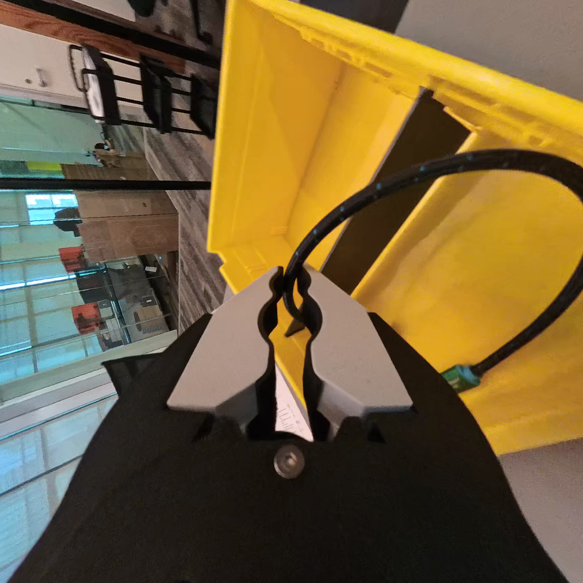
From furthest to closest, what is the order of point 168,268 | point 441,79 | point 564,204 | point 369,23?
point 168,268 > point 369,23 > point 564,204 > point 441,79

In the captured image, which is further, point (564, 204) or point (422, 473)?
point (564, 204)

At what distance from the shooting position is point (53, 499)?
128.21 inches

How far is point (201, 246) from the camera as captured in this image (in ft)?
8.554

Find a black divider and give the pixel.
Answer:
(396, 198)

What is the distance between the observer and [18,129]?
338.2 centimetres

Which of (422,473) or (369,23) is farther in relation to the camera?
(369,23)

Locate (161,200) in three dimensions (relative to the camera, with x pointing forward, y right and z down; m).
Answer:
(2.986, -1.581, -1.114)

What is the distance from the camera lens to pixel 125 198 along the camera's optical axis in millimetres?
2802

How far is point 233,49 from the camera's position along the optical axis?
6.56 inches

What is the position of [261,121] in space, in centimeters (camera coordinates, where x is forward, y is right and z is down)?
(21.0, -2.6, -14.6)

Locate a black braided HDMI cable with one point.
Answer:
(410, 179)

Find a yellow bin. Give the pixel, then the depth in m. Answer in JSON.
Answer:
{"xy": [315, 94], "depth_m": 0.216}

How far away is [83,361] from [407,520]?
5351mm

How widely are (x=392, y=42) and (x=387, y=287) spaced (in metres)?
0.174

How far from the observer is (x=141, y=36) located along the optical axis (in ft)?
3.846

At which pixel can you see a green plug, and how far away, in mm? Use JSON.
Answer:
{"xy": [460, 380], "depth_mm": 182}

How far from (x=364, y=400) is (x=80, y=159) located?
5.872 metres

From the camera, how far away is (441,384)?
68 mm

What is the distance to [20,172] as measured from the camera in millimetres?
3724

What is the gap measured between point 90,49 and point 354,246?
1899 millimetres
